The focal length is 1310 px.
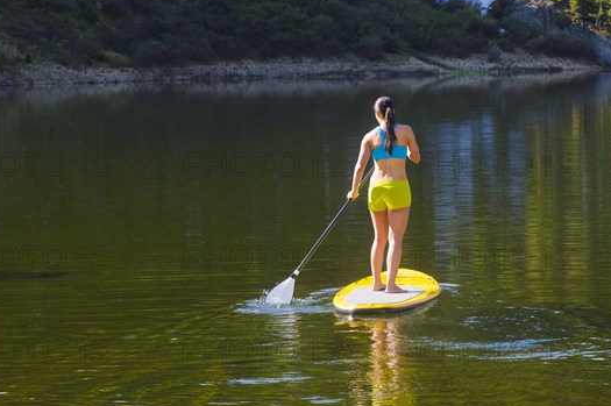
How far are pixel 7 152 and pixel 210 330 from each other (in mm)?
19894

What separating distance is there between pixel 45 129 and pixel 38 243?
66.9 feet

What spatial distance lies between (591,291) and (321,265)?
3450 mm

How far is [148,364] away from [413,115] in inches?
1280

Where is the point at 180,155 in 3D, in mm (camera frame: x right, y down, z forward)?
(-2907, -1114, 30507)

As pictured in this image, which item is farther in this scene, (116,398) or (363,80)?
(363,80)

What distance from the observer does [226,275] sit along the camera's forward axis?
15124mm

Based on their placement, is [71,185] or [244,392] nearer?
[244,392]

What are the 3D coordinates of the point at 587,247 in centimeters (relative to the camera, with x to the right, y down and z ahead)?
(359, 56, 1670)

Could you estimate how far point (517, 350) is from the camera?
1125 cm

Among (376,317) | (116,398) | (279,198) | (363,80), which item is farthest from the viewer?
(363,80)

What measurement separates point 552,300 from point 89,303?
4.78 meters

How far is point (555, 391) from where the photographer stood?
10138 millimetres

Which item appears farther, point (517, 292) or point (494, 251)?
point (494, 251)

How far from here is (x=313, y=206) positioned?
21252 mm

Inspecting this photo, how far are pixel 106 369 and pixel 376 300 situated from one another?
9.86 feet

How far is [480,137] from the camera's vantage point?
34648mm

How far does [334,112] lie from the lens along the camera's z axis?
1787 inches

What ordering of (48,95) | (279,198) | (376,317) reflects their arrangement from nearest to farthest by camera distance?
(376,317)
(279,198)
(48,95)

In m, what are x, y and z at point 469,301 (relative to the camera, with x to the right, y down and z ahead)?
(1.66, 1.00, 13.21)

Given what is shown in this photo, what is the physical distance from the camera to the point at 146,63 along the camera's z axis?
75523 mm

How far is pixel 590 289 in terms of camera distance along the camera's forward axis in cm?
1381

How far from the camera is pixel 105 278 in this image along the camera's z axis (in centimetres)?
1501
